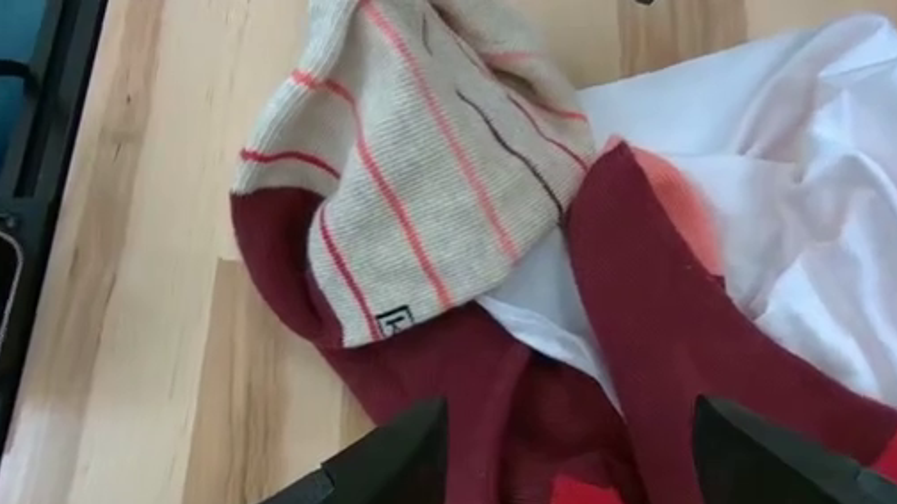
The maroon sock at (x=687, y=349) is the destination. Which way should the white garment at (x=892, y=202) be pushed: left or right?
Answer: left
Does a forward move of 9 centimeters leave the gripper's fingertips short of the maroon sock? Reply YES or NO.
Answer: NO.
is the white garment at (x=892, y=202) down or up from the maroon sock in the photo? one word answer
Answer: up
